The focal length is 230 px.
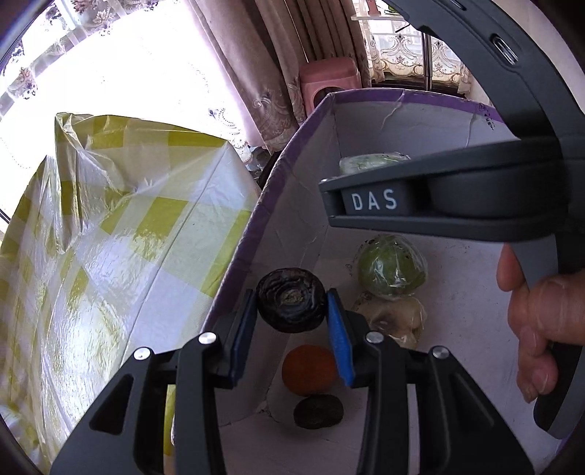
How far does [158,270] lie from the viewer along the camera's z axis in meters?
0.138

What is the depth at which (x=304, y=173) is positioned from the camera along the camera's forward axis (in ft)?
0.564

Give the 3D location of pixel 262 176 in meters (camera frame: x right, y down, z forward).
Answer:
(-0.149, -0.332, 1.128)

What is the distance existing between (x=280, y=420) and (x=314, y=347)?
0.273 ft

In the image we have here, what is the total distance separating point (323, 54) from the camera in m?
1.004

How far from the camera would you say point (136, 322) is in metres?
0.122

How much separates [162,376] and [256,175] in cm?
114.7

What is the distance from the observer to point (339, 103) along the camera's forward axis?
0.617 feet

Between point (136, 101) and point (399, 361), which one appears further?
point (136, 101)

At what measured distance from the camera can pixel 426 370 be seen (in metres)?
0.060

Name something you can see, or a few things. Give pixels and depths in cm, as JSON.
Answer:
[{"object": "box", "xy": [366, 101], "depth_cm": 18.1}, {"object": "dark wrinkly fruit", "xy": [291, 300], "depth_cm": 11.4}]

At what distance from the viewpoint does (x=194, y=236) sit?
14.1cm

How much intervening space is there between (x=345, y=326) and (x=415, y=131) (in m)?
0.212

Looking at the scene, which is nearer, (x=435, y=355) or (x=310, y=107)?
(x=435, y=355)

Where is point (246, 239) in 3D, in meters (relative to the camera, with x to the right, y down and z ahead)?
(-0.024, -0.001, 0.122)

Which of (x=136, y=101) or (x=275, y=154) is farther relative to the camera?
(x=275, y=154)

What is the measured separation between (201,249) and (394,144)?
218 millimetres

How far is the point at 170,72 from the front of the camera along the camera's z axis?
22.21 inches
